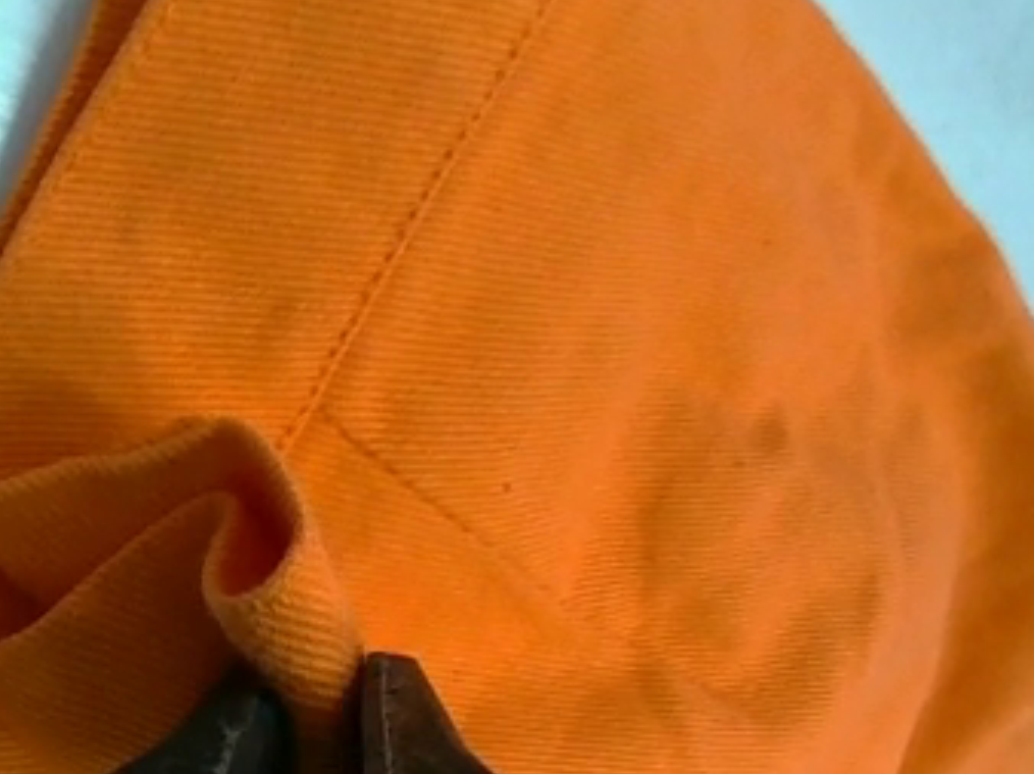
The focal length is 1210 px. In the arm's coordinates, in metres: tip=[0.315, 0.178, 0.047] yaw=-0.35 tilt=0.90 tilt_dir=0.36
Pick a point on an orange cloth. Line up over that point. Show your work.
Orange cloth: at (475, 292)
Spot straight below the gripper: (166, 602)
Offset right in the image ≈ 0.044 m
Offset up in the image ≈ 0.042 m
Image right, in the arm's axes = (cos(yaw), sin(yaw)) = (cos(-0.35), sin(-0.35)) = (0.939, -0.343)
Image up, in the arm's axes = (-sin(yaw), cos(yaw)) = (0.343, 0.939)
Move = offset right × image right + offset up × image up = 0.044 × (0.939, -0.343) + 0.042 × (0.343, 0.939) = (0.056, 0.024) m
Goal = tip + move = (0.315, 0.178) + (0.056, 0.024) = (0.371, 0.202) m
Length of the move = √(0.056² + 0.024²) = 0.061 m
Already lined up (within 0.02 m)? 0.061 ≥ 0.02, so no
